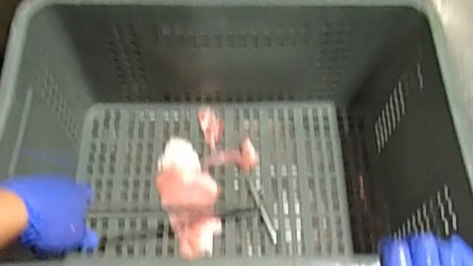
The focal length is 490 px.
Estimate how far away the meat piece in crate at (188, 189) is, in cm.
73.2
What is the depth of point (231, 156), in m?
0.782
